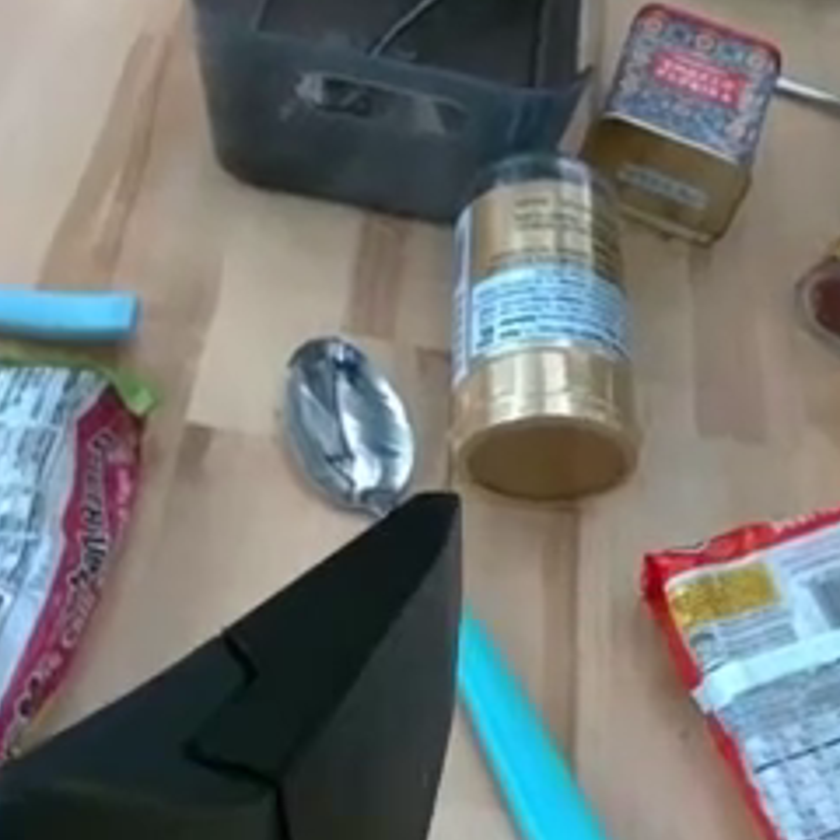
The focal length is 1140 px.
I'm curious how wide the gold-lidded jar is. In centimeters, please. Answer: About 5.7 cm
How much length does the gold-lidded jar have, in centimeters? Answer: About 11.7 cm
